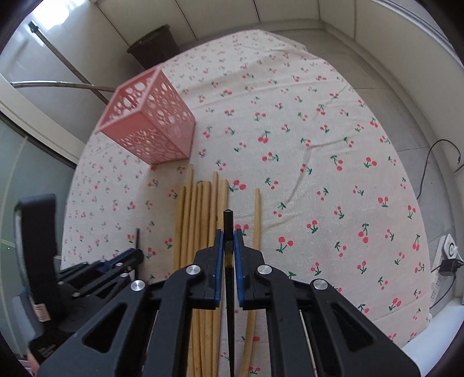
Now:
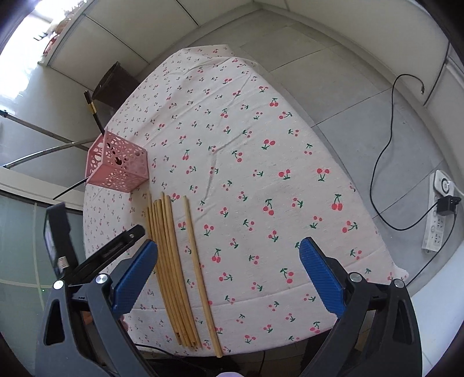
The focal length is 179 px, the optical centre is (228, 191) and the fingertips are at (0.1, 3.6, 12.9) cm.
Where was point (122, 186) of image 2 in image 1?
[145, 154]
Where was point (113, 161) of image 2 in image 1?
[154, 114]
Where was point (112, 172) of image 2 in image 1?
[145, 130]
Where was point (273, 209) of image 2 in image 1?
[368, 237]
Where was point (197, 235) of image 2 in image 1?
[265, 248]
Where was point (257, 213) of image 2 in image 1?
[351, 238]
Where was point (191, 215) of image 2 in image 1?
[261, 218]
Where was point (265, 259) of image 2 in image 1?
[347, 292]
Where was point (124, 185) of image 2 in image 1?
[149, 154]
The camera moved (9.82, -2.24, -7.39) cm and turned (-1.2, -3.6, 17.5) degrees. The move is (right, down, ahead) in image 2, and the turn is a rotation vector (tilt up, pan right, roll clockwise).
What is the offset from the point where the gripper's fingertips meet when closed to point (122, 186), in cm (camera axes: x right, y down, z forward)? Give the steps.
Same point in image 1: (145, 154)
Lens distortion: too large to triangulate
Depth by eye ≈ 29.1 cm
Right of the camera ≈ -19.8 cm
Down from the camera ≈ -0.9 cm
From the fingertips = (right, down, depth) − fingertips = (-19.8, -0.9, 29.1) − (0.1, 3.6, 12.9) = (-19.9, -4.5, 16.2) cm
Is that point where the fingertips would close? no
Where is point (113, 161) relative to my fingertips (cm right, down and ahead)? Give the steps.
Same point in image 1: (154, 114)
Lens distortion: too large to triangulate
Depth by eye ≈ 23.5 cm
Right of the camera ≈ -18.0 cm
Down from the camera ≈ -4.7 cm
From the fingertips = (right, down, depth) − fingertips = (-18.0, -4.7, 23.5) − (0.1, 3.6, 12.9) = (-18.1, -8.3, 10.6) cm
Is that point where the fingertips would close? no
